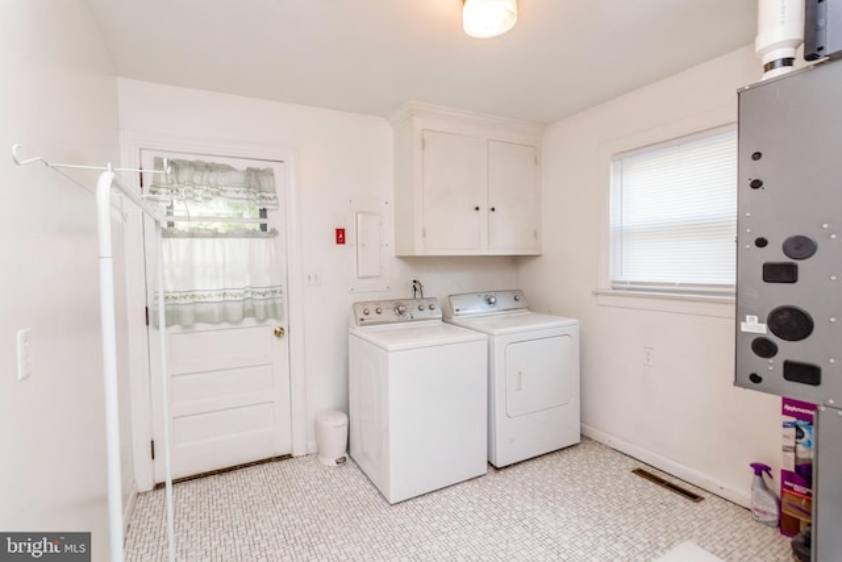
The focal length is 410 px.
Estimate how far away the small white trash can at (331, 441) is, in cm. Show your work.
Opposite edges: (331, 409), (331, 466)
Real size ≈ 38.5 cm
Apparent size = 466 - 409 = 57 px
Distance from the camera = focal length · real size / apparent size = 410 · 38.5 / 57 = 276.9 cm
